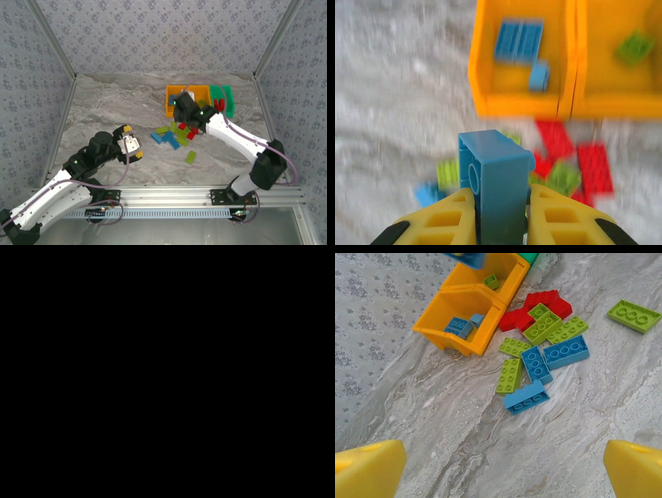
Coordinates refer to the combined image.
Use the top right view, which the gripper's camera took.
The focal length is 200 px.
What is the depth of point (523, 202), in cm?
7.7
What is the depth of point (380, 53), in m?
0.36
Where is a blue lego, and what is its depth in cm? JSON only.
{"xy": [498, 171], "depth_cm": 6.9}
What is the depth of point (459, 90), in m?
0.32
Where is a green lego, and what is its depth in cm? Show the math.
Location: (635, 47)
Edge pixels: (626, 39), (642, 58)
Apparent span = √((642 − 626)² + (58 − 39)²) = 25 px
Physical span ≈ 3.3 cm
Distance = focal length × physical span / apparent span = 200 × 3.3 / 25 = 26.4 cm
